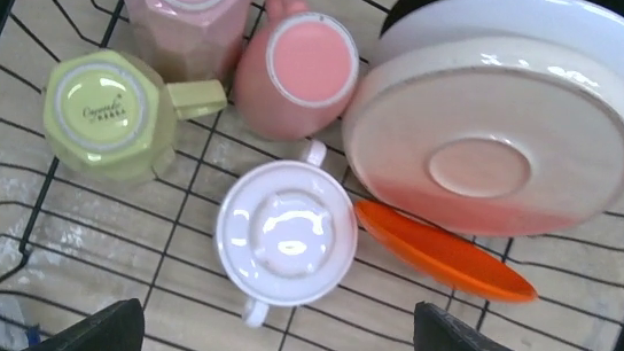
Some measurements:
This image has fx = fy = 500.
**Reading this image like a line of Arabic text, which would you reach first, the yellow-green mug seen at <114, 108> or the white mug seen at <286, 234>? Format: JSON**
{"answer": "the white mug"}

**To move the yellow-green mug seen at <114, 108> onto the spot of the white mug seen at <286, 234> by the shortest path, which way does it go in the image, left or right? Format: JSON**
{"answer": "right"}

